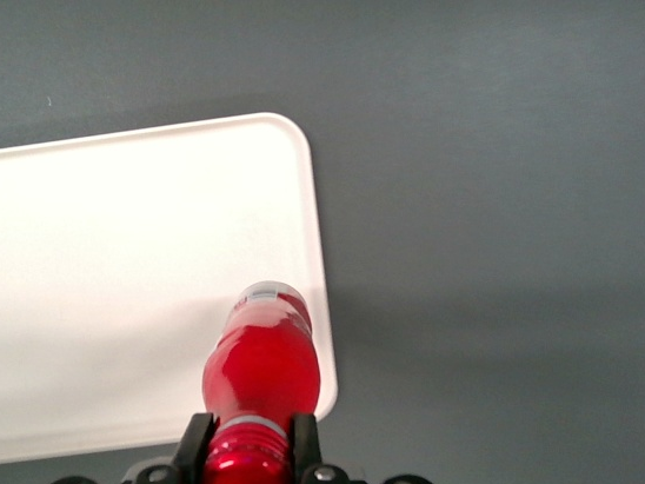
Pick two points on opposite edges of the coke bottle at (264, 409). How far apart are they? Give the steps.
Real size ≈ 4.2 cm
Edges: (206, 408), (313, 411)
Size in the image = √((313 − 206)² + (411 − 408)²) = 107 px
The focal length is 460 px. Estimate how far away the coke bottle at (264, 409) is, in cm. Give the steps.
Distance = focal length × real size / size in the image = 460 × 4.2 / 107 = 18.1 cm
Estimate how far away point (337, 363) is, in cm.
41.4
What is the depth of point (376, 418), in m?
0.424
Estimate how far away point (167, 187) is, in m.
0.381
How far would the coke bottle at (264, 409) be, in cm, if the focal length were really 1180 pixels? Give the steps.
Distance = focal length × real size / size in the image = 1180 × 4.2 / 107 = 46.3 cm
